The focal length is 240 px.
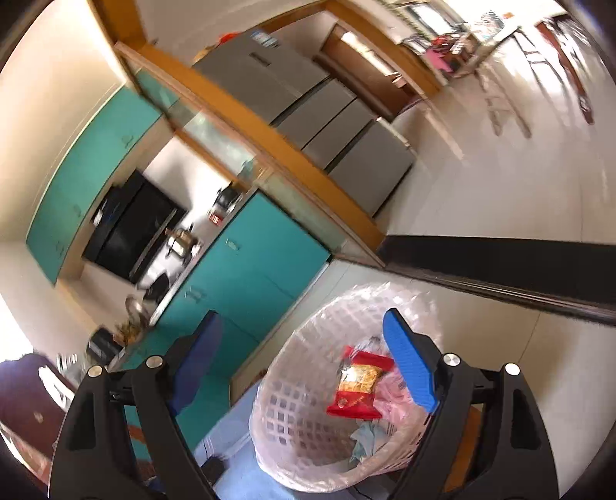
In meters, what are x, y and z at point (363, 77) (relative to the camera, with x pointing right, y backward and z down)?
(1.035, -3.262, -3.036)

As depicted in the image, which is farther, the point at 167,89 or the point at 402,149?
the point at 402,149

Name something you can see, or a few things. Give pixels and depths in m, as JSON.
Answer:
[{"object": "red wrapper", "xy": [360, 387], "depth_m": 0.252}]

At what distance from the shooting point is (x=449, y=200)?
1.068m

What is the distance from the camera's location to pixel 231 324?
1586mm

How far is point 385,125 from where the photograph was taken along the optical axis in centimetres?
169.7

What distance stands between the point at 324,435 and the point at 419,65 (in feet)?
13.895

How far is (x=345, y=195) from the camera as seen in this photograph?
50.90 inches

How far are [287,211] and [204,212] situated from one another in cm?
83.4

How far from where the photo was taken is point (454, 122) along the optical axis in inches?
61.39

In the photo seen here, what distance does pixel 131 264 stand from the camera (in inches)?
67.48

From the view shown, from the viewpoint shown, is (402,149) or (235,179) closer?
(402,149)

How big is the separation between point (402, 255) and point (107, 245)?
2188 mm

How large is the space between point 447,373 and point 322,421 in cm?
34.9

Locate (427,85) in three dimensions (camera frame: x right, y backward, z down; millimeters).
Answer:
(1937, -2680, -2590)

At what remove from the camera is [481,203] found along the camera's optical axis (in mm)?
844

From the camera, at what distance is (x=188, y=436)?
79.2 centimetres

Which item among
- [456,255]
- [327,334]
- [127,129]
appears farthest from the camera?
[127,129]
